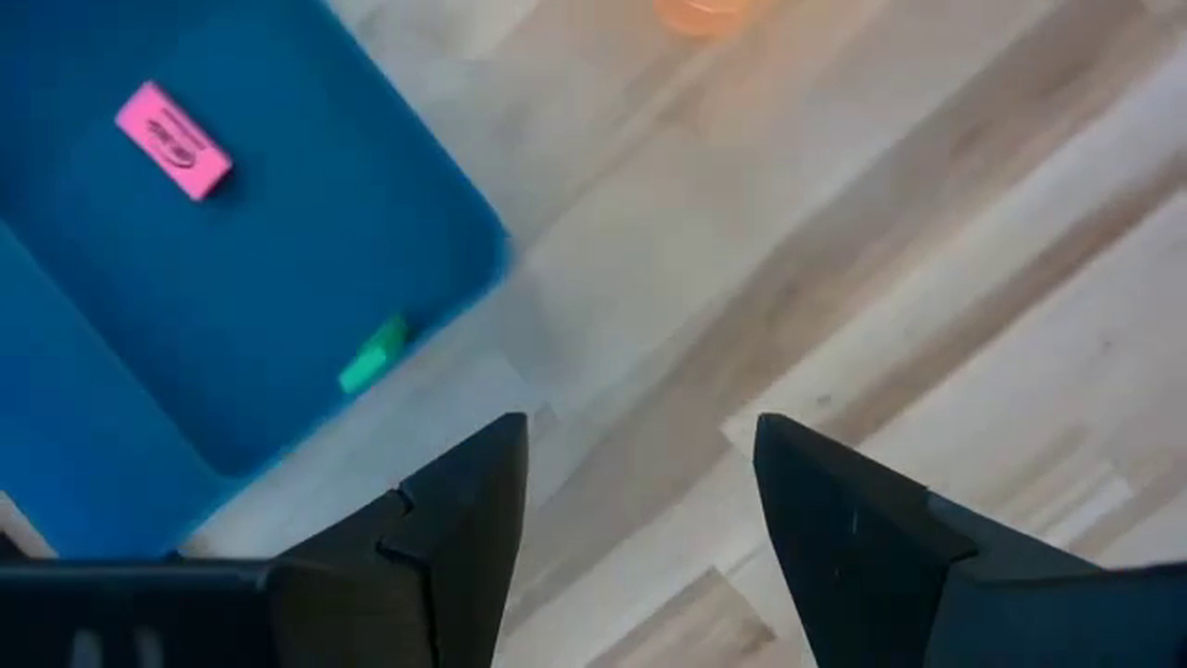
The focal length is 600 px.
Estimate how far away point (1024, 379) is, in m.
0.245
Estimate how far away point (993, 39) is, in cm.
23.3
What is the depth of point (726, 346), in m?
0.249
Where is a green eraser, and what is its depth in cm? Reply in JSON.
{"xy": [373, 353], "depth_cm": 21.2}
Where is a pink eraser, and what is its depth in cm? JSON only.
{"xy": [173, 141], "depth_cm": 23.9}
